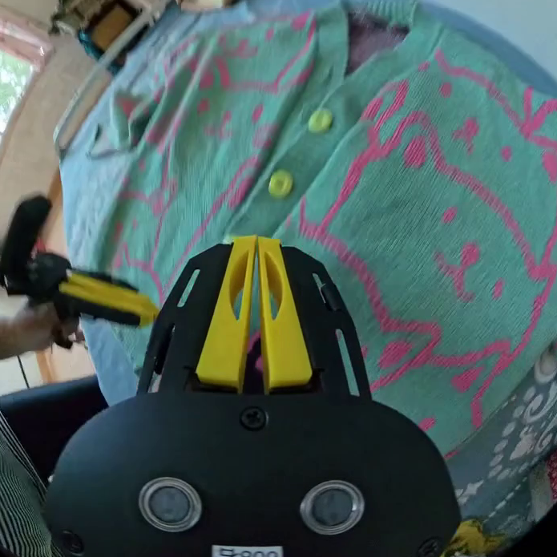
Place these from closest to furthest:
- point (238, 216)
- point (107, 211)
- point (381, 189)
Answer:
point (381, 189), point (238, 216), point (107, 211)

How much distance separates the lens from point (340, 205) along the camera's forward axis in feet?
0.819

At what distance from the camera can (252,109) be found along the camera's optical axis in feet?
1.008

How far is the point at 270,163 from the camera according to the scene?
29.6cm

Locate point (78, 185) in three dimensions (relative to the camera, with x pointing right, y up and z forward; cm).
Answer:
(-80.0, 34.6, 61.8)

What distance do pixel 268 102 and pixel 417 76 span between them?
0.244 meters

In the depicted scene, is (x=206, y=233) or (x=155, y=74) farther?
(x=155, y=74)

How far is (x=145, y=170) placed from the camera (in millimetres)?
401

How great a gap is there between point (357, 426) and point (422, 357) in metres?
0.237

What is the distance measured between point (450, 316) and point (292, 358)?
240mm

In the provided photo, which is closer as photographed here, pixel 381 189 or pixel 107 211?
pixel 381 189

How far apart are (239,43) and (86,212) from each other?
699 mm

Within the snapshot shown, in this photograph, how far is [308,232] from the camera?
10.76 inches

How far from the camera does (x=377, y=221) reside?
0.235 m

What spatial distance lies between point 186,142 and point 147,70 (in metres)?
0.634

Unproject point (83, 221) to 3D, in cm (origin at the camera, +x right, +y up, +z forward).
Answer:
(-66.4, 17.2, 56.5)

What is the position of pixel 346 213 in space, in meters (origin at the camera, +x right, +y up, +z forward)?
(0.080, 0.073, 0.248)

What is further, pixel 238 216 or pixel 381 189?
pixel 238 216

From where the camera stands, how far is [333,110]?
25.2 centimetres

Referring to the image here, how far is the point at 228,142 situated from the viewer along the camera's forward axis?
324 mm

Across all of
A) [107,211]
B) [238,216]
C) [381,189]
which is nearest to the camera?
[381,189]

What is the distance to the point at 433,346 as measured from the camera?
223 mm

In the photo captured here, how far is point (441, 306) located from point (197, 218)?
370 millimetres
